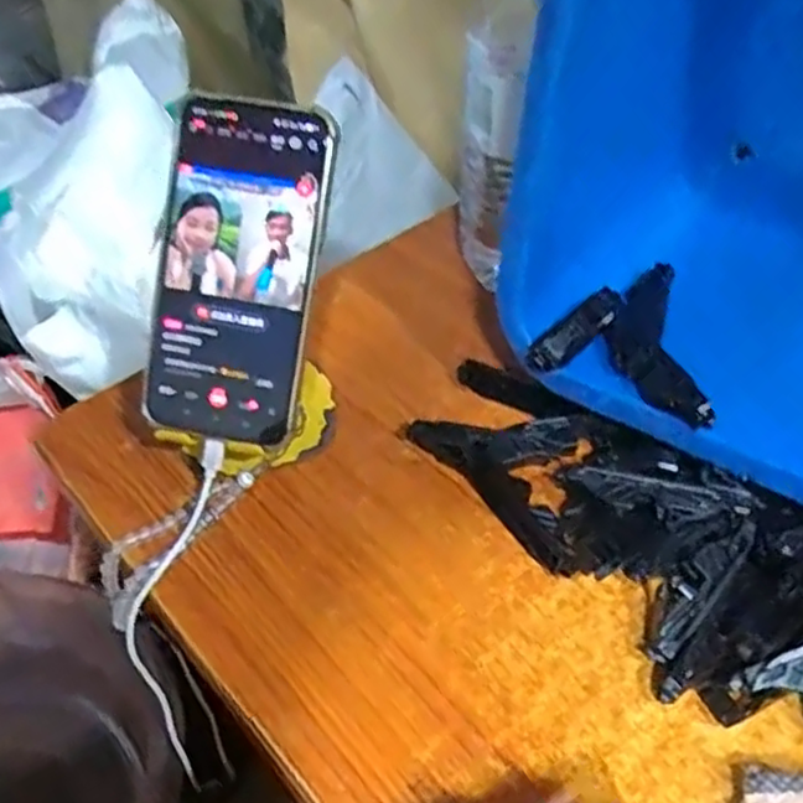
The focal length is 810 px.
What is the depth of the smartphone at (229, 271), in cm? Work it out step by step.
Edges: (263, 100), (209, 439)
Actual size parallel to the image plane ≈ 17.1 cm
Size in pixels = √((263 - 209)² + (439 - 100)²) = 343 px
Depth = focal length · actual size / size in pixels = 810 · 17.1 / 343 = 40.4 cm
